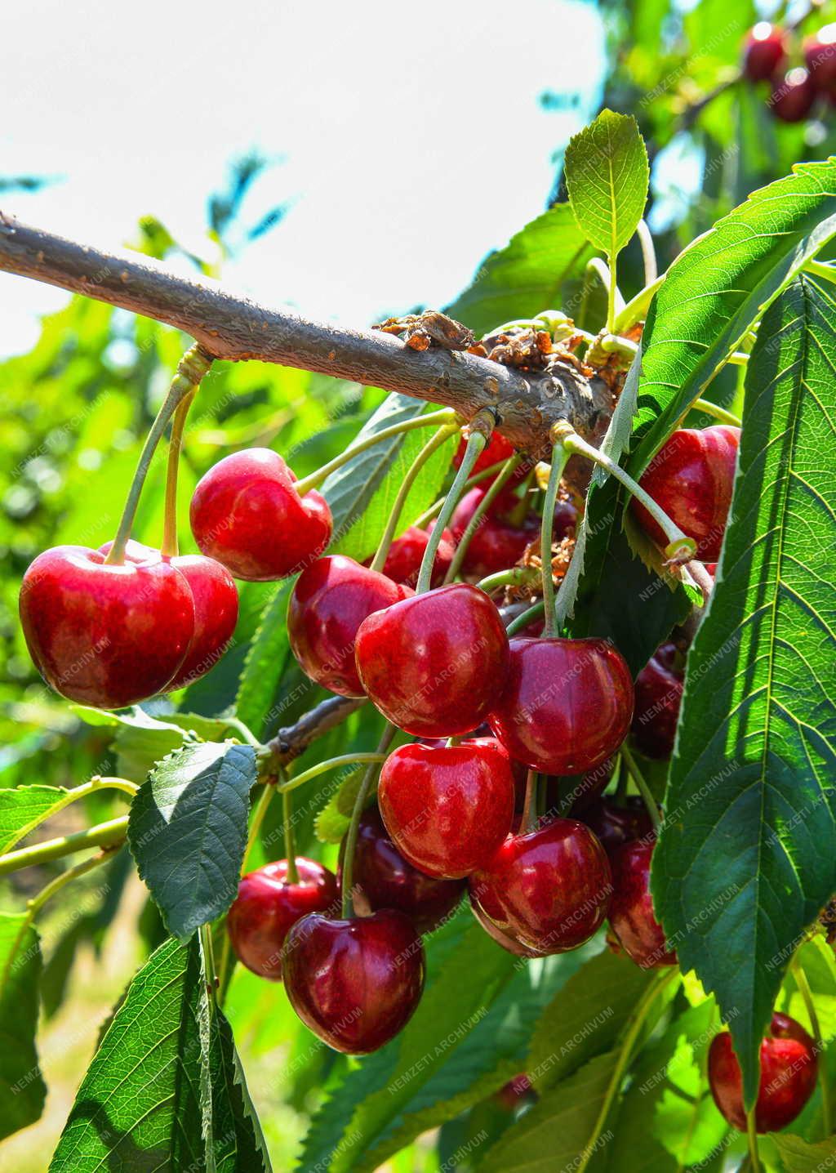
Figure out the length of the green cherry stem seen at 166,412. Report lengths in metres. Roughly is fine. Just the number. 0.03
